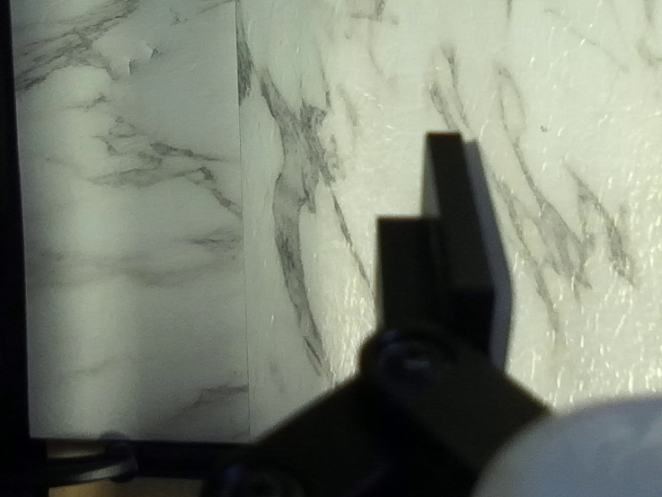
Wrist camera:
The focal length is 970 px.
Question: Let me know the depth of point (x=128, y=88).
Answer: 64.8 centimeters

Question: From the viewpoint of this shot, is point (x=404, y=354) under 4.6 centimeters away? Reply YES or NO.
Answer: NO

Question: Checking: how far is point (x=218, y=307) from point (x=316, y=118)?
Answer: 14.5 centimeters

